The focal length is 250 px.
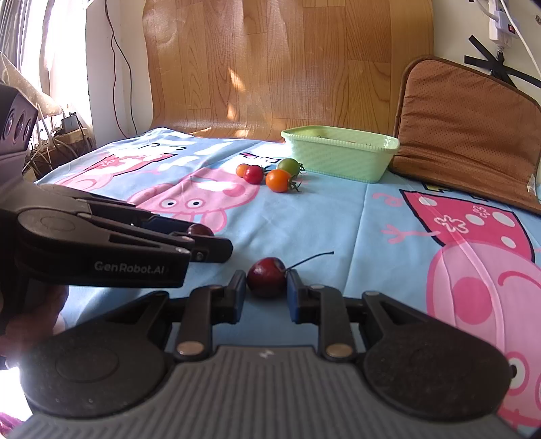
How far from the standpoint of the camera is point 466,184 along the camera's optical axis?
1.006 feet

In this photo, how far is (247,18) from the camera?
448mm

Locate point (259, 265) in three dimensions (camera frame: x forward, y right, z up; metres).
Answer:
(0.143, -0.003, -0.028)

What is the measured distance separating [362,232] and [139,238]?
0.600 feet

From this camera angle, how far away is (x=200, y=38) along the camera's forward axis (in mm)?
522

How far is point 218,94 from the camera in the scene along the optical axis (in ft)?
1.949

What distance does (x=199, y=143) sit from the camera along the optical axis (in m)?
0.546

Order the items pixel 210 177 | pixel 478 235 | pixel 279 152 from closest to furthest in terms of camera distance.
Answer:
pixel 478 235
pixel 210 177
pixel 279 152

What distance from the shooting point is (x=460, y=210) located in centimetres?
24.9

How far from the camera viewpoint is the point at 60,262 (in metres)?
0.071

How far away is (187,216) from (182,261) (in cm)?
13.8

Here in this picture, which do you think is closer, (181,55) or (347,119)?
(347,119)

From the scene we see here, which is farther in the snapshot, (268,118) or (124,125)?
(124,125)

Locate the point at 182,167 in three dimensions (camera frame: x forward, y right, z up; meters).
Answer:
(0.388, -0.134, 0.080)

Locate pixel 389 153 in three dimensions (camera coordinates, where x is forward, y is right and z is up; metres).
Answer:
(0.287, 0.159, 0.081)

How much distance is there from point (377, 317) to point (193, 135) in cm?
64.2

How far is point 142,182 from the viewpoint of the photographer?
33.8 cm

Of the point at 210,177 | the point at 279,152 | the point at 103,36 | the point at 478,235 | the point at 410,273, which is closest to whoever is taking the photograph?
the point at 410,273

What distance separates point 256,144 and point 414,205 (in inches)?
13.54

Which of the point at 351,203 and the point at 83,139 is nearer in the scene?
the point at 351,203

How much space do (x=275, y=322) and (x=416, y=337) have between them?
9.8cm

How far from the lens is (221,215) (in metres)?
0.249

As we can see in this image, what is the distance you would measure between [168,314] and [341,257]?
0.143 meters
